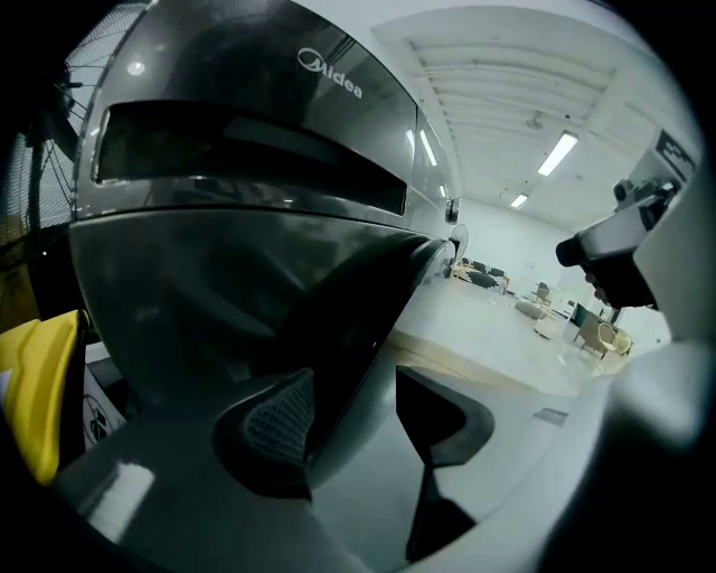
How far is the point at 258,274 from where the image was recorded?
7.3 centimetres

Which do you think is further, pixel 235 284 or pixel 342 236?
pixel 342 236

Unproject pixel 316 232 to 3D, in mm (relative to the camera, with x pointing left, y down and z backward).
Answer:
(23, -30, -89)

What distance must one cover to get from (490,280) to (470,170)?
9.219 ft

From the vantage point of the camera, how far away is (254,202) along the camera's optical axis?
0.061 metres

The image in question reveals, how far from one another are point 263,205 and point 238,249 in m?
0.022

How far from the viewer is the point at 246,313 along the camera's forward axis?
0.073 m

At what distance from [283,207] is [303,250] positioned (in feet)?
0.080

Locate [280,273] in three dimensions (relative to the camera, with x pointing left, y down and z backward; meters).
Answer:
(0.039, -0.007, -0.082)

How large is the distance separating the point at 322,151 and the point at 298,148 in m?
0.015

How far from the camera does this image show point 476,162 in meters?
2.592

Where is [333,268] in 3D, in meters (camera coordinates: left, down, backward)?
(0.015, -0.012, -0.108)

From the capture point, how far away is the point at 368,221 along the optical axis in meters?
0.119

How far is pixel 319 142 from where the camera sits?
0.071 metres

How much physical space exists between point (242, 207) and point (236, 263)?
0.024m

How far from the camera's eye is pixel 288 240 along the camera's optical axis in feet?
0.259

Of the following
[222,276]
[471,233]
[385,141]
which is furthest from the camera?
[471,233]

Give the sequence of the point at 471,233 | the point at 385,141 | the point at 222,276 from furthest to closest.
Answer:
the point at 471,233 → the point at 385,141 → the point at 222,276

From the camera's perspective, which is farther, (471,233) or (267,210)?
(471,233)

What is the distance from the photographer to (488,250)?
4305 millimetres

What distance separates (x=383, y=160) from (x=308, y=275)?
95 millimetres

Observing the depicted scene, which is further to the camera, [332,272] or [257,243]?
[332,272]

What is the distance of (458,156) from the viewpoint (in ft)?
8.708
